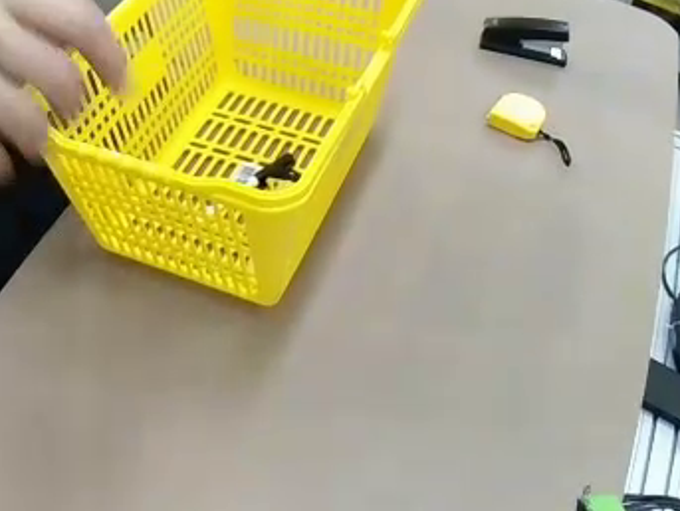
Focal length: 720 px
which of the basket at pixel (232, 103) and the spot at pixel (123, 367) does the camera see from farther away Farther: the basket at pixel (232, 103)
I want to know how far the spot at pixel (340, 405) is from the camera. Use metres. I'd estimate 0.591 metres.
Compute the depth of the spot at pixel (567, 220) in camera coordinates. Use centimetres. Somewhere near 73.6 centimetres.
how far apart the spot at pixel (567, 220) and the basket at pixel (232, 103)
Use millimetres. It's about 394 millimetres.
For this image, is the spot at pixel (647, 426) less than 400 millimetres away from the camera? no
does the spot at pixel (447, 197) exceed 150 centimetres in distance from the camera no
